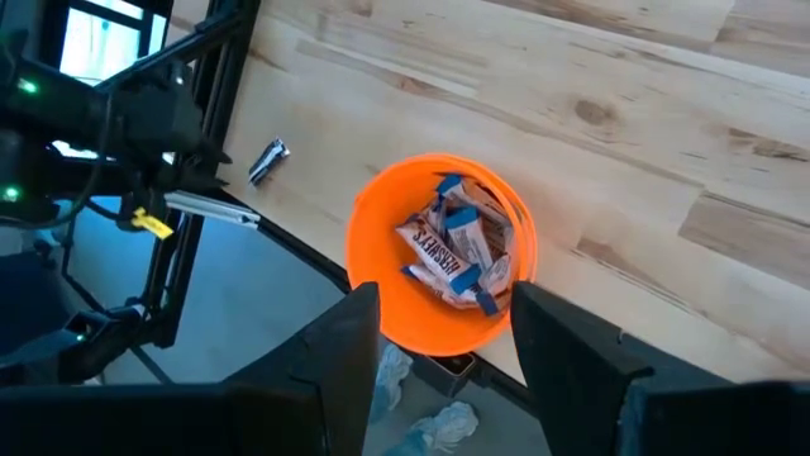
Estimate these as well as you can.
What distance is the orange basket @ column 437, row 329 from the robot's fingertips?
About 9 in.
